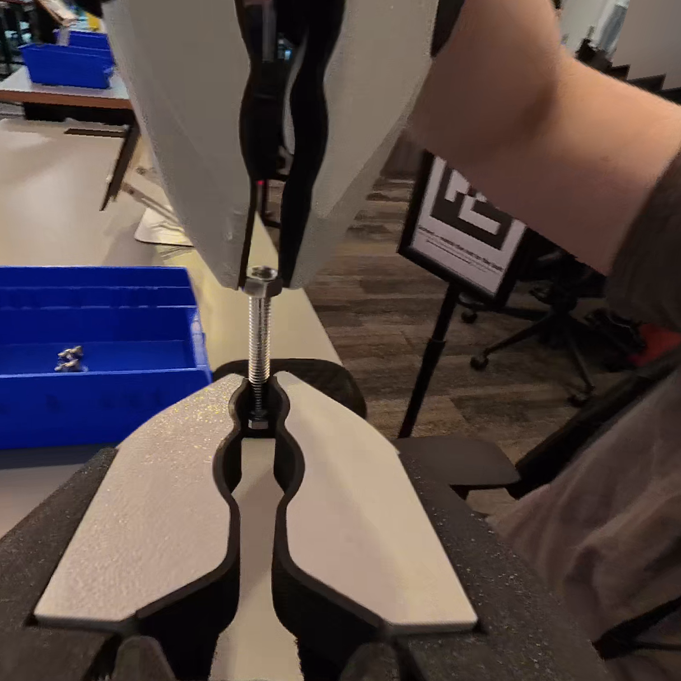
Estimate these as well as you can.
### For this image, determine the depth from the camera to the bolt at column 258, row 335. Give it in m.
About 0.121 metres

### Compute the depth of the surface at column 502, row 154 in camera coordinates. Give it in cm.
About 36.0 centimetres

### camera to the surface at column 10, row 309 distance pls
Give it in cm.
About 49.5 centimetres

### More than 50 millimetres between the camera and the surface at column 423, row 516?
Yes

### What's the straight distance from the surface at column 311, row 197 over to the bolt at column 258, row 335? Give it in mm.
About 37 millimetres

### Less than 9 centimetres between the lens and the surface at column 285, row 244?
No

